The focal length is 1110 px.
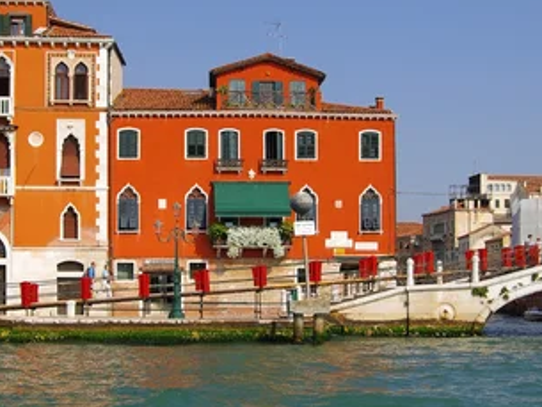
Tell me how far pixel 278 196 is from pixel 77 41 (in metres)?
8.63

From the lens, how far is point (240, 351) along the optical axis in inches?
1061

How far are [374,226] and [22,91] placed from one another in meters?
13.0

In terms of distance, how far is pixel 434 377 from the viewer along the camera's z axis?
70.7 ft

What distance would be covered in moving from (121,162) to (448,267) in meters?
11.7

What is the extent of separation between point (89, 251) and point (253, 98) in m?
7.81

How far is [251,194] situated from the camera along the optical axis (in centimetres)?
3815

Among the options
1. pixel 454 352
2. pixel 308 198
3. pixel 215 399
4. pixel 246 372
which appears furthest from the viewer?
pixel 308 198

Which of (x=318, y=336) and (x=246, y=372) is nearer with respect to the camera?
(x=246, y=372)

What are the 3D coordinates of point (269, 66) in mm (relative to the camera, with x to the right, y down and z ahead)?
(-65, -4842, 39380)

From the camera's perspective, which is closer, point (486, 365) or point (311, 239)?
point (486, 365)

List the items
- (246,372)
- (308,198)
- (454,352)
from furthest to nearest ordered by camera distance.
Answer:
1. (308,198)
2. (454,352)
3. (246,372)

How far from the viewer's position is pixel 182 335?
95.1ft

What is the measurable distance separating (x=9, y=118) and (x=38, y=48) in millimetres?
2577

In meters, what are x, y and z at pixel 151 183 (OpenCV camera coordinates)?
(-4.11, -0.68, 38.35)

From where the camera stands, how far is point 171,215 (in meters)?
38.3

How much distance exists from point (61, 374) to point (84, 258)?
50.5ft

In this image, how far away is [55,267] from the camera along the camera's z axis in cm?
3737

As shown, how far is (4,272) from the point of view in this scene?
37.3 metres

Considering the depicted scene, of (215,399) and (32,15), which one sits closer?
(215,399)

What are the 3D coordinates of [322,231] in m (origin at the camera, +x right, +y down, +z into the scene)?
(1.80, 0.99, 38.91)

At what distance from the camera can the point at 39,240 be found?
37.4 meters

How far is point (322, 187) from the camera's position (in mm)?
39009
